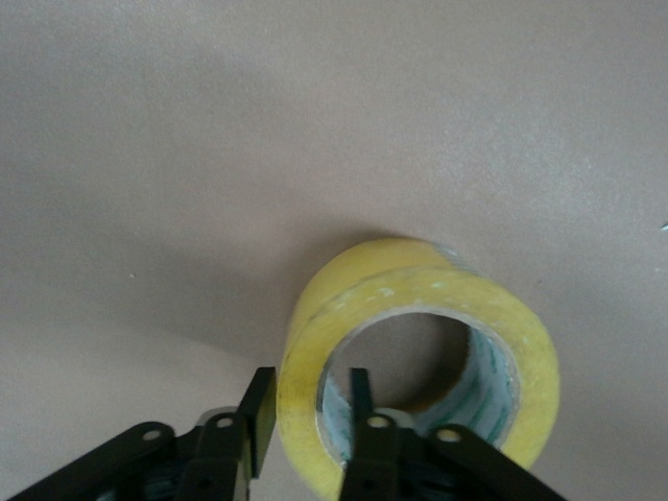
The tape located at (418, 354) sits 7.8 in from the camera.
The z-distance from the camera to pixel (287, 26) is 6.2 in.
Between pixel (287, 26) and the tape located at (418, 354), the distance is 6.1 in.
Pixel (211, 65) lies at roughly 6.3 in from the camera.
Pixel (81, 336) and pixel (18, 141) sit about 3.6 in from each other.
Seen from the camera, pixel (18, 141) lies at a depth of 6.6 in.
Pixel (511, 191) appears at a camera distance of 7.0 in.
